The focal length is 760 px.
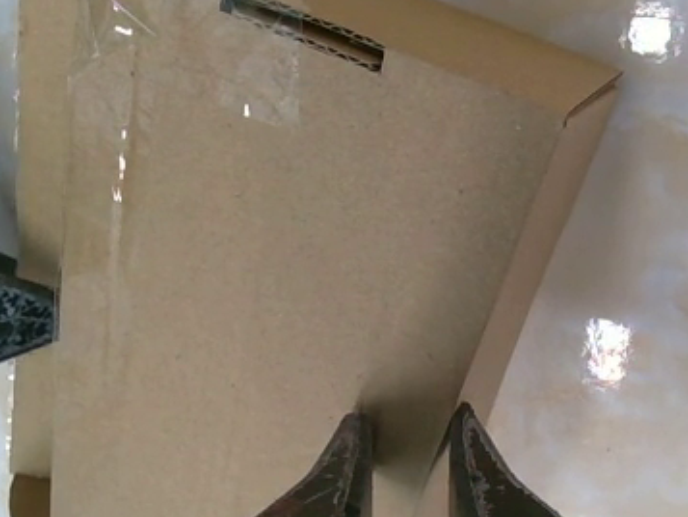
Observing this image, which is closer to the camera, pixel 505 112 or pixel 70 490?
pixel 505 112

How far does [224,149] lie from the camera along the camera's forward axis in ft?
0.453

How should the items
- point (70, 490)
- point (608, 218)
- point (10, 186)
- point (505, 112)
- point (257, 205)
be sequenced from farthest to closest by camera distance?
point (10, 186) > point (70, 490) > point (608, 218) > point (257, 205) > point (505, 112)

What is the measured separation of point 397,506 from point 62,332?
0.279 ft

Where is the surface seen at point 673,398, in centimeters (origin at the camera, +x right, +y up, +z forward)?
(7.6, -3.2, 16.5)

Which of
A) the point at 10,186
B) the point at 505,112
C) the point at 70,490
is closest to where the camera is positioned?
the point at 505,112

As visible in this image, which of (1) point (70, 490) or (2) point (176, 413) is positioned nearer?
(2) point (176, 413)

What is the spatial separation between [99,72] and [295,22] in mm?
43

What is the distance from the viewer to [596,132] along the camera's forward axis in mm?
145

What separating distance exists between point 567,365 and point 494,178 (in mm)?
77

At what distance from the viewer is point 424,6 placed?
153mm

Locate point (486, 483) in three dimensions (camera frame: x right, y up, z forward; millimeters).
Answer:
(19, -30, 98)

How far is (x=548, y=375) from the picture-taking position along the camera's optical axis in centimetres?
17.9

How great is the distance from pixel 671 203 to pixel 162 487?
130 mm

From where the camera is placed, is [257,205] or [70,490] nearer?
[257,205]

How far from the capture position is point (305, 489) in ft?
0.338

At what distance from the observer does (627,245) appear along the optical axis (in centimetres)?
16.0

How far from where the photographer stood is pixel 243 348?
15.1cm

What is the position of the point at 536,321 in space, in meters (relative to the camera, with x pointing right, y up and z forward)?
(0.046, -0.015, 0.176)

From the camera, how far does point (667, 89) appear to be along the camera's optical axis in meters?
0.148

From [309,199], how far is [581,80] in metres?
0.052

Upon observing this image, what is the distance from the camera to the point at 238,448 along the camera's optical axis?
161mm

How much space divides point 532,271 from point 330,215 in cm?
4.4
